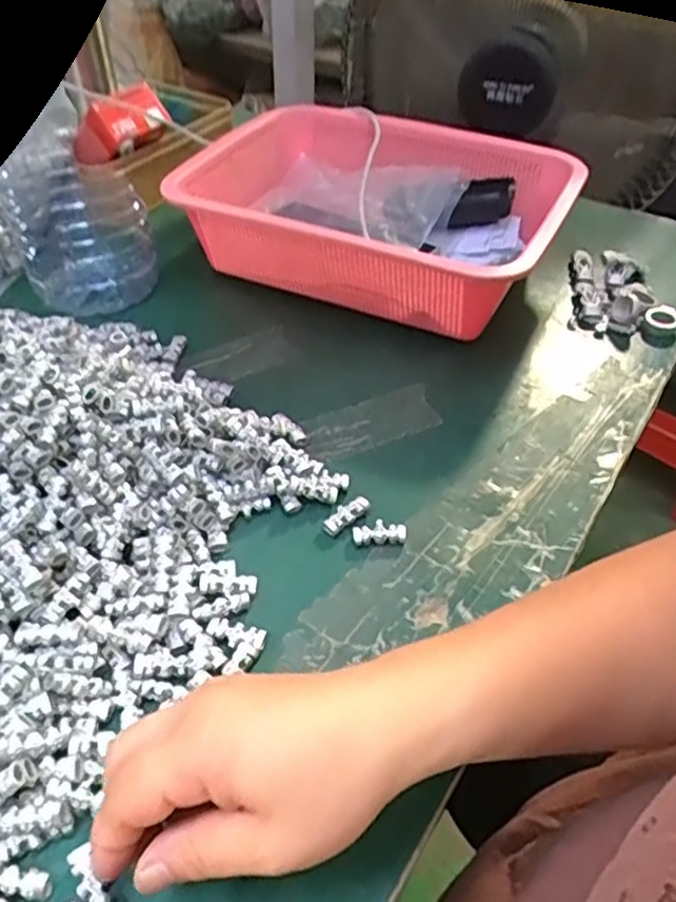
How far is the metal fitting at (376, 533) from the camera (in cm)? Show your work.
Endpoints: (351, 534), (406, 531)
True size ≈ 3.2 cm
Apparent size = sqrt((406 - 351)^2 + (534 - 531)^2) = 55 px
Focal length ≈ 690 px
Distance = focal length * true size / apparent size = 690 * 3.2 / 55 = 40.1 cm
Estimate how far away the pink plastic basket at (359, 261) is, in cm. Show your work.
Endpoints: (192, 156), (542, 256)
True size ≈ 30.9 cm
Apparent size = sqrt((542 - 192)^2 + (256 - 156)^2) = 364 px
Distance = focal length * true size / apparent size = 690 * 30.9 / 364 = 58.6 cm
